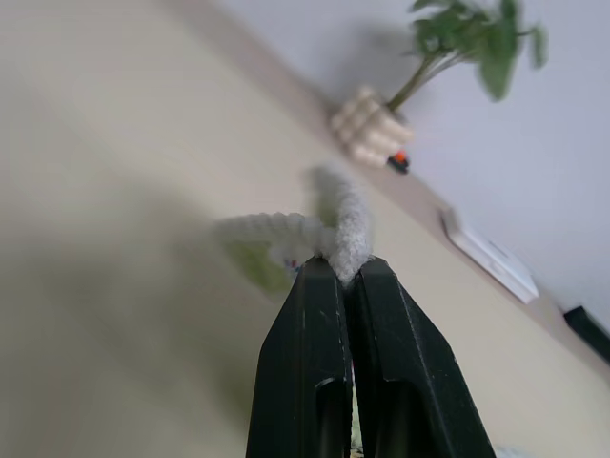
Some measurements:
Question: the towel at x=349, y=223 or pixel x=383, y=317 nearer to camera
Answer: pixel x=383, y=317

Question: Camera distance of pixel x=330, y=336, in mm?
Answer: 63 mm

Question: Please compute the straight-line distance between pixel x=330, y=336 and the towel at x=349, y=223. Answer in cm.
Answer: 3.5 cm

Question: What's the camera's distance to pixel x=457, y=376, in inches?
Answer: 2.4 in

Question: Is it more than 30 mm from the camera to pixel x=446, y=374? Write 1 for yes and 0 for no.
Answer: 1

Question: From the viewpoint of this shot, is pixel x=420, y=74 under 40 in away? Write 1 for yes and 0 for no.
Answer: 1

